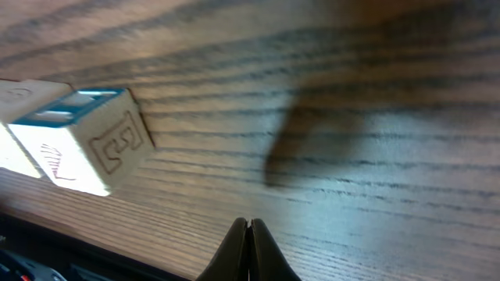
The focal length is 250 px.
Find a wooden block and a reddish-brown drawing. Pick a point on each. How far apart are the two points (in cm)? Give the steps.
Wooden block: at (91, 144), depth ≈ 8.8 cm
Reddish-brown drawing: at (120, 137), depth ≈ 10.0 cm
Offset across the image ≈ 0.5 cm
Depth offset = 10.0 − 8.8 = 1.2 cm
Total distance = √(offset across the image² + depth offset²) = √(0.5² + 1.2²) = 1.3 cm
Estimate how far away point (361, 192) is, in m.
0.09
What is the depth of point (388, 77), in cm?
6.6
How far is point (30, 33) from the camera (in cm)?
10.2
